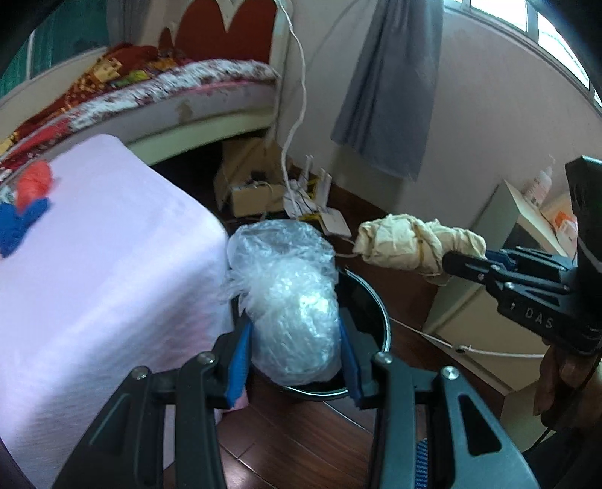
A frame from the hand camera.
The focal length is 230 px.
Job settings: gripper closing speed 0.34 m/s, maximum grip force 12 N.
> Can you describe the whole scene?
The view is of a bedroom with a dark wooden floor, a bed with patterned bedding at the back left, and a surface covered in pale lilac cloth in front of it. In the middle, black gripper jaws hold crumpled clear plastic above a dark round bin, and another black gripper reaches in from the right with a cream-coloured bundle. A grey curtain, a white router with cables and a cardboard box are in the background.
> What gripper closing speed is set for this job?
0.34 m/s
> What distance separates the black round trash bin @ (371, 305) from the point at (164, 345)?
13.3 inches
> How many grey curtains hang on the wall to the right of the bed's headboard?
There is one grey curtain.
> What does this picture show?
A gripper holds a bundle of clear crumpled plastic over a dark round bin in a bedroom, while a second gripper at the right holds a cream-coloured crumpled item.
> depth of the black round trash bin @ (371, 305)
15.4 inches
